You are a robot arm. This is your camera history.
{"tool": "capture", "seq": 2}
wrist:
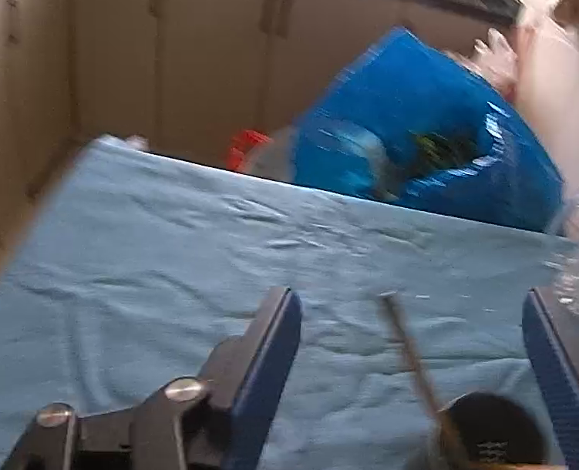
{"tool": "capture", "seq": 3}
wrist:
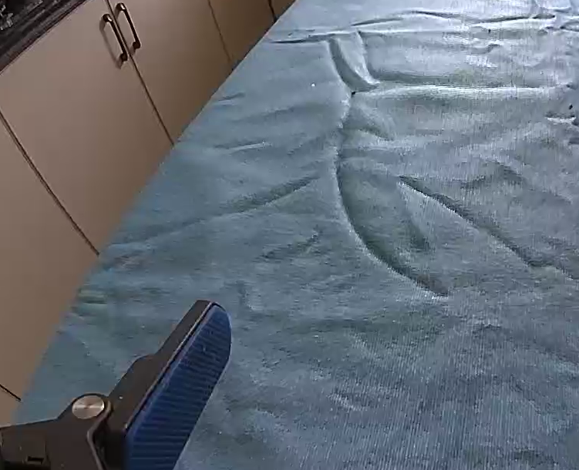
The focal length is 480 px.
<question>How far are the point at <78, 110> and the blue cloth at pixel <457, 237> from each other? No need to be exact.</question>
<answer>About 95 cm, straight-line.</answer>
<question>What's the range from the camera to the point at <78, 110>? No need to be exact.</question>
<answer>The depth is 96 cm.</answer>
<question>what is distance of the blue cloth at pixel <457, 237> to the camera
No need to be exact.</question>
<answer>Roughly 24 cm.</answer>
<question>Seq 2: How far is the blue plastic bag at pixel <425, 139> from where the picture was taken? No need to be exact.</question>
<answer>About 82 cm from the camera.</answer>
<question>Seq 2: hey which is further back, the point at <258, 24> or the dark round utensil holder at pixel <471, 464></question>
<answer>The more distant is the point at <258, 24>.</answer>
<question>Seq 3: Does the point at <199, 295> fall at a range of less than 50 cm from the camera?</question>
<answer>yes</answer>
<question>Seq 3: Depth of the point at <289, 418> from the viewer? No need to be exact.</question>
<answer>21 cm.</answer>
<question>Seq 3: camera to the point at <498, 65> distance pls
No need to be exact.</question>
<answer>34 cm.</answer>
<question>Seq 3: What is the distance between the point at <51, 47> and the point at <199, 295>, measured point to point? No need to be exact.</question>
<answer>Roughly 85 cm.</answer>
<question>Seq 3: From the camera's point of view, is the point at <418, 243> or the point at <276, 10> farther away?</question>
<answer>The point at <276, 10> is further.</answer>
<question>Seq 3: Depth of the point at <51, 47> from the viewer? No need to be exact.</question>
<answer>I'd say 86 cm.</answer>
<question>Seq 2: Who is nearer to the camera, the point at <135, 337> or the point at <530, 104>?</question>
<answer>The point at <135, 337> is the nearer one.</answer>
